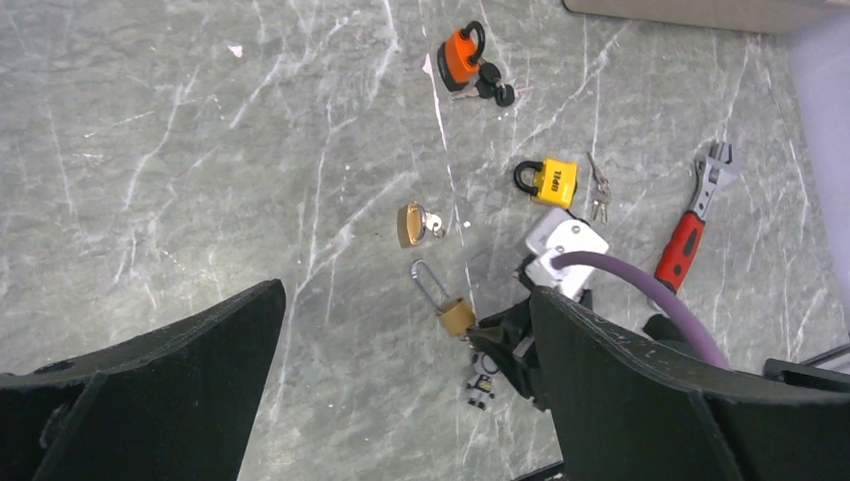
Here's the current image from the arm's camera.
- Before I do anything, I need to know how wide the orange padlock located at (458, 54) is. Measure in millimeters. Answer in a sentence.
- Edge to edge, the orange padlock located at (458, 54) spans 41 millimeters.
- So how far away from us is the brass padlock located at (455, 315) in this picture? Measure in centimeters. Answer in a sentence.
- Seen from the camera, the brass padlock located at (455, 315) lies at a depth of 40.0 centimeters.
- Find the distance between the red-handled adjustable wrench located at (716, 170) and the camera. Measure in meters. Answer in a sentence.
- Seen from the camera, the red-handled adjustable wrench located at (716, 170) lies at a depth of 0.548 meters.
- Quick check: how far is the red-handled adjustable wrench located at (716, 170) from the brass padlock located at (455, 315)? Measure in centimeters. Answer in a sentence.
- Measured point to point, the red-handled adjustable wrench located at (716, 170) and the brass padlock located at (455, 315) are 40.8 centimeters apart.
